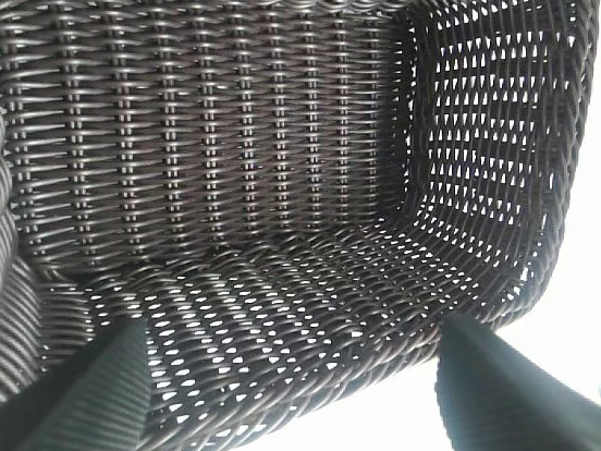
1. what is distance between pixel column 160, row 37 and pixel column 568, row 31
(in millimetres) Roughly is fine.
190
2. Looking at this photo, what's the depth of pixel column 203, row 101? (in millimetres) Roughly is fine.
276
3. Find out if pixel column 160, row 37 is farther than 600 millimetres from the camera
nope
4. Could you estimate how far pixel column 532, row 33 is from the camera? (in millimetres) Roughly is fine.
281
5. What's farther from the viewpoint: pixel column 332, row 297 or pixel column 433, row 242?
pixel column 433, row 242
6. What depth would a depth sensor at the camera report for pixel column 391, row 309? (in millimetres) Roughly is fine.
272
7. What depth would a depth sensor at the camera report for pixel column 568, row 31? (in millimetres) Roughly is fine.
267
